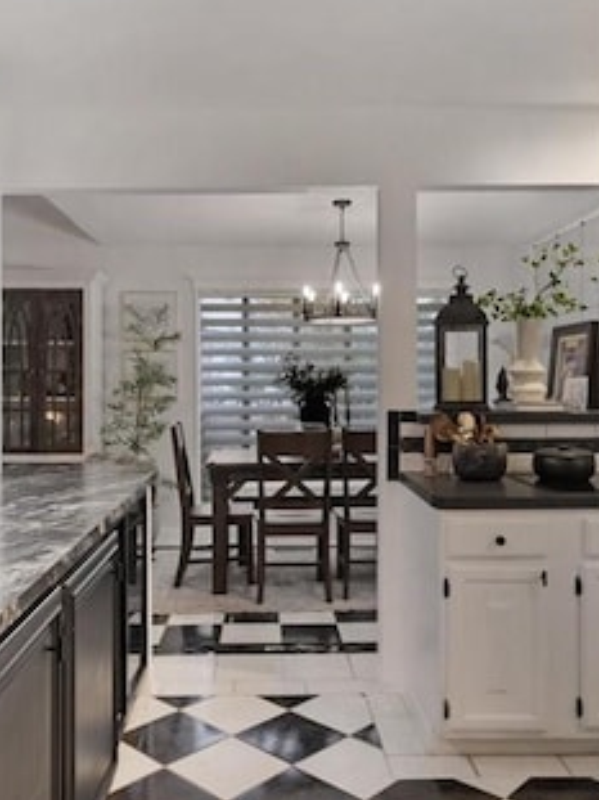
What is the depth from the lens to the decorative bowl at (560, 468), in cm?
287.7
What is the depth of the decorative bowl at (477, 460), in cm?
304.9
